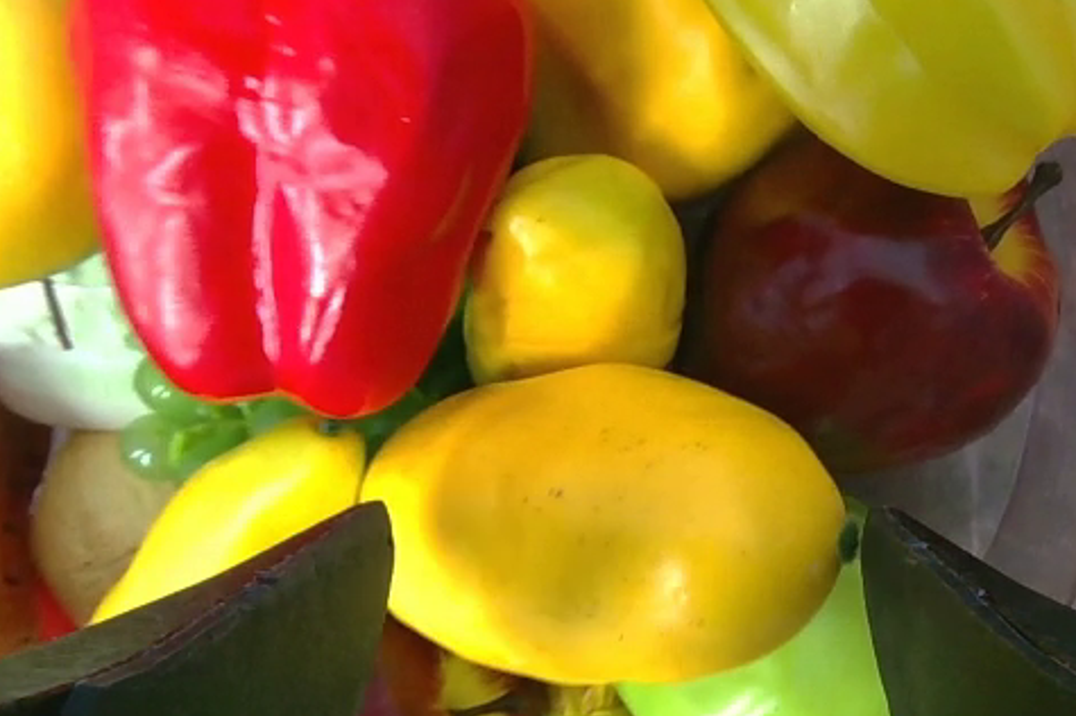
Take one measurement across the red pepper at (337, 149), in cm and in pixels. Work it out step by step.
Physical span ~ 6.6 cm
Endpoints: (84, 149), (515, 149)
Span in the image = 515 - 84 = 431 px
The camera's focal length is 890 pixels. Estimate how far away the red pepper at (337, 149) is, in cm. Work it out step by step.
Depth = focal length * physical span / span in the image = 890 * 6.6 / 431 = 13.6 cm
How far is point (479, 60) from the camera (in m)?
0.137
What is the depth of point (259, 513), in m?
0.182
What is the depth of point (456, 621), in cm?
15.9
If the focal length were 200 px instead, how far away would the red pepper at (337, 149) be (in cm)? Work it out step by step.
Depth = focal length * physical span / span in the image = 200 * 6.6 / 431 = 3.1 cm
